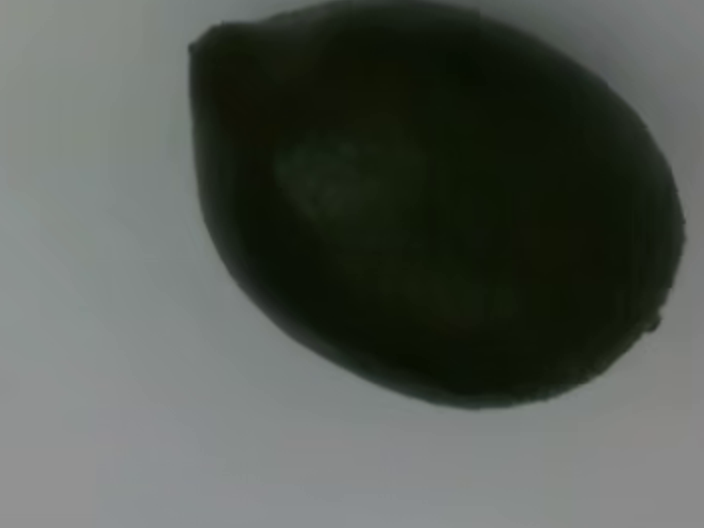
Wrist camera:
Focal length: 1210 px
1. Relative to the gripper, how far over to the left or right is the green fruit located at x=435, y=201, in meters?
0.029 meters right
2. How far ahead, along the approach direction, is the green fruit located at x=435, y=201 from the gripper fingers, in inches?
2.4 inches
